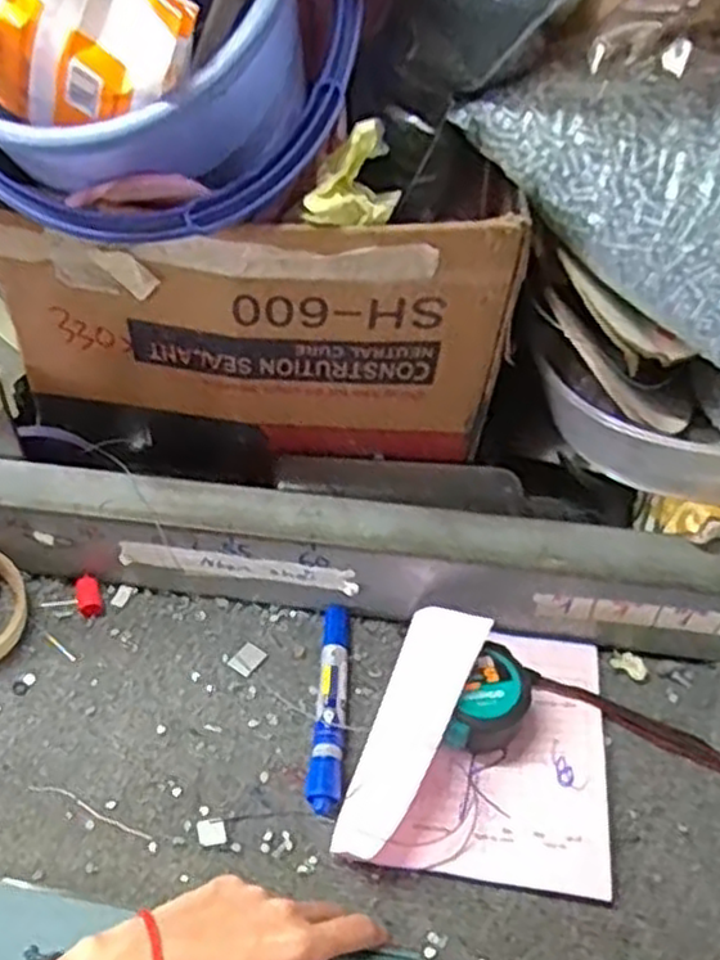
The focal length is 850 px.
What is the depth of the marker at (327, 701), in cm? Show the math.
Opposite edges: (343, 607), (321, 817)
Actual size parallel to the image plane ≈ 13.2 cm
Apparent size = √((343 − 321)² + (817 − 607)²) = 211 px
Depth = focal length × actual size ÷ apparent size = 850 × 13.2 ÷ 211 = 53.2 cm
